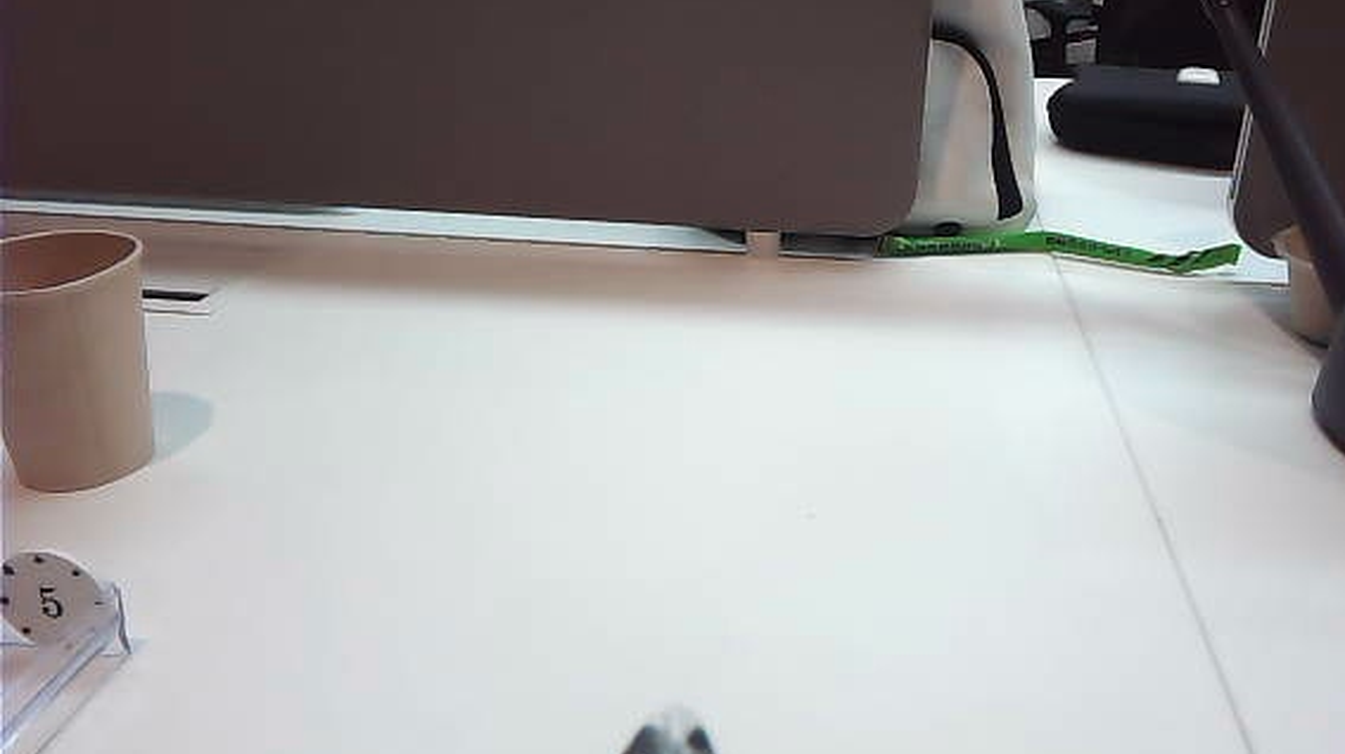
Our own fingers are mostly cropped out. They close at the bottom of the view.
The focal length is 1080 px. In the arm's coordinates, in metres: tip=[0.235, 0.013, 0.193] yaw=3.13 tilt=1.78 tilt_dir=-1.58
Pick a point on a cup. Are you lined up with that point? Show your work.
Cup: at (77, 409)
Where the gripper would land if lowered vertically: below the image
Gap right in the image ≈ -0.273 m
Gap up in the image ≈ 0.315 m
Image right, in the arm's axes = (cos(yaw), sin(yaw)) = (cos(3.13), sin(3.13)) = (-1.000, 0.012)
Image up, in the arm's axes = (-sin(yaw), cos(yaw)) = (-0.012, -1.000)
Move = gap right × image right + gap up × image up = -0.273 × (-1.000, 0.012) + 0.315 × (-0.012, -1.000) = (0.269, -0.318) m
Goal = tip + move = (0.235, 0.013) + (0.269, -0.318) = (0.504, -0.305) m
Length of the move = √(0.269² + (-0.318)²) = 0.417 m
Lined up (within 0.02 m)? 0.417 ≥ 0.02, so no
